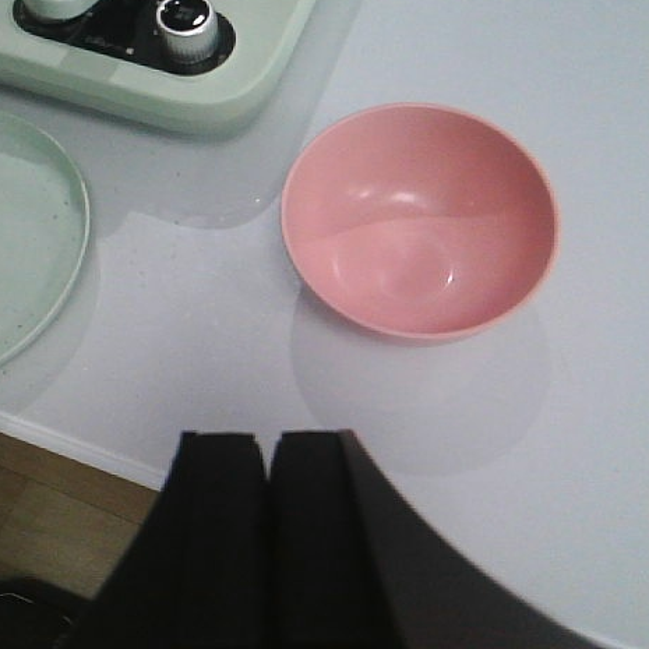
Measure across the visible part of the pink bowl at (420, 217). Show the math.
Real size ≈ 13.3 cm
Opposite edges: (282, 221), (557, 221)
Apparent size = 557 − 282 = 275 px
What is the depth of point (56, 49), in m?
0.391
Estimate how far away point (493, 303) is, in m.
0.342
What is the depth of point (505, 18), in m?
0.471
